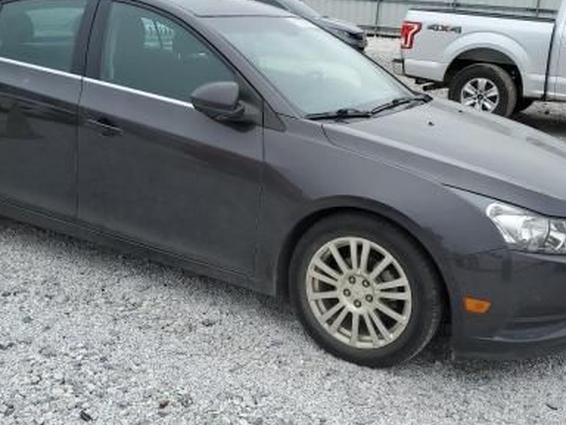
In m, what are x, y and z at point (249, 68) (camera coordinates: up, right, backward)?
(0.71, -0.16, -3.70)

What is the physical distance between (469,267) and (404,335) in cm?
43

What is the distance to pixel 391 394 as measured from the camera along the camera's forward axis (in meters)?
3.31

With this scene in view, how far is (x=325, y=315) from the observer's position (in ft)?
11.6

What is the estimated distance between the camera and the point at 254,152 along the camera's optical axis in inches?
140

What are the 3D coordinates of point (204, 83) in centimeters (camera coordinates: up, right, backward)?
(64, -39, -376)

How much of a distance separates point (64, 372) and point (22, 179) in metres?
1.40

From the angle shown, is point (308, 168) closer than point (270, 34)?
Yes

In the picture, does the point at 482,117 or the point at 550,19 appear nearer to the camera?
the point at 482,117

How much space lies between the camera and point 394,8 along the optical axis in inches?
1019

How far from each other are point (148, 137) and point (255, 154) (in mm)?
607

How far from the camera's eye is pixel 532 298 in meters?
3.19

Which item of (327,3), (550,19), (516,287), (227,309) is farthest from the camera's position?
(327,3)

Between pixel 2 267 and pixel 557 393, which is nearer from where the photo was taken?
pixel 557 393

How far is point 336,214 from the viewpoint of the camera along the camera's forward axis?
11.2 feet

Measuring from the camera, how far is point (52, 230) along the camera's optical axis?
4450mm

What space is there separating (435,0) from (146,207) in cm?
2334

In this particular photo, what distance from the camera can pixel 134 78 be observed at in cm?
394

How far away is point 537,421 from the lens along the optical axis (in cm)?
323

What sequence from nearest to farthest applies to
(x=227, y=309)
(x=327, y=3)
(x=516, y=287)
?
(x=516, y=287) < (x=227, y=309) < (x=327, y=3)

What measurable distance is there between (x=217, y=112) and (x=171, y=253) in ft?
2.58

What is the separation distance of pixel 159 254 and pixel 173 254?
9cm

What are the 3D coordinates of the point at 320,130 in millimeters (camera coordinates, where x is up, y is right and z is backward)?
(382, 175, -3525)
